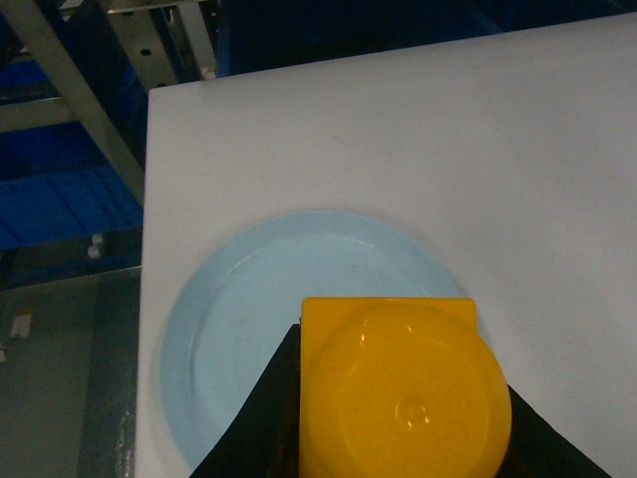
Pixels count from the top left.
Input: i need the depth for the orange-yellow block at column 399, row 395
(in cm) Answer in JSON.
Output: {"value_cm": 6.1}
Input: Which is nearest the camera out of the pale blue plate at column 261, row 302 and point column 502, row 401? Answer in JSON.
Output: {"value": "point column 502, row 401"}
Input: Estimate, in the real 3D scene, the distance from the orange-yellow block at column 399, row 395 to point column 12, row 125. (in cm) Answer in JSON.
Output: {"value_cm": 61.4}
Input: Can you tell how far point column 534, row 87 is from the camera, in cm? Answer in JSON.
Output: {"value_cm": 37.2}
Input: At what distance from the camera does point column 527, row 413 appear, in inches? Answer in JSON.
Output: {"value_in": 2.7}
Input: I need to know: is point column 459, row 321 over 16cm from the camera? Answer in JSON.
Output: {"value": false}
